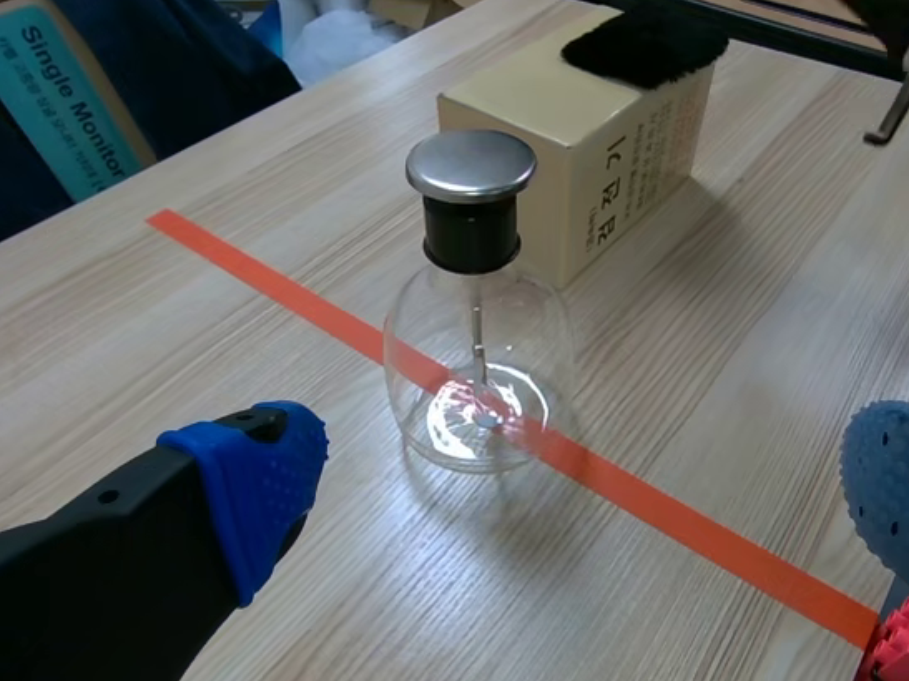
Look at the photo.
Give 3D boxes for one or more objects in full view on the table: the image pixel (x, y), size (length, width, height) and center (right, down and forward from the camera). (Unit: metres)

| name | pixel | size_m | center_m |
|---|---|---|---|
| clear glass bottle | [479, 349] | [0.082, 0.060, 0.153] | [0.010, -0.002, 0.293] |

